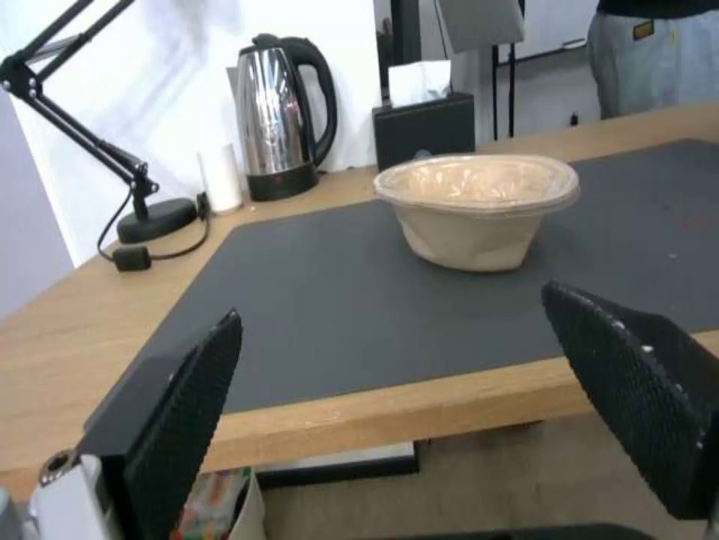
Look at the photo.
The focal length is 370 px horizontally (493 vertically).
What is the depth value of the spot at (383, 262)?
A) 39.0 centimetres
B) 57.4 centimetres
A)
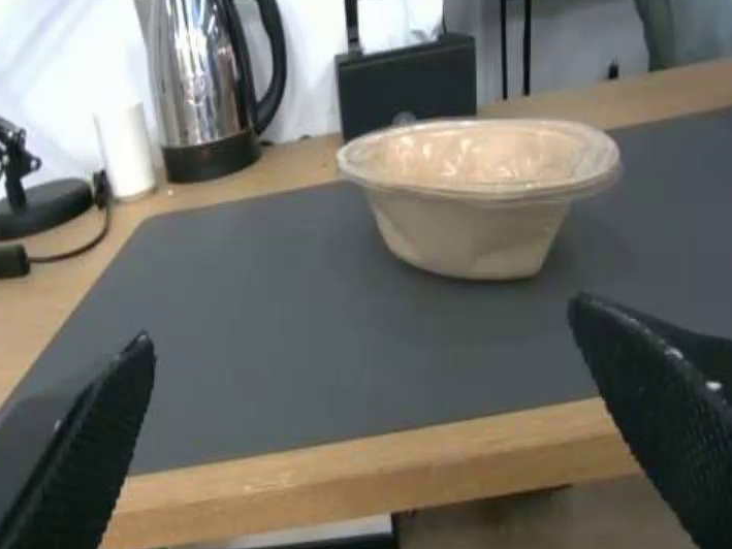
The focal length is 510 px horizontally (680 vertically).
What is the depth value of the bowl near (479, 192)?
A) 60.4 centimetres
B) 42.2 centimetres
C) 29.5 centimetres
C)
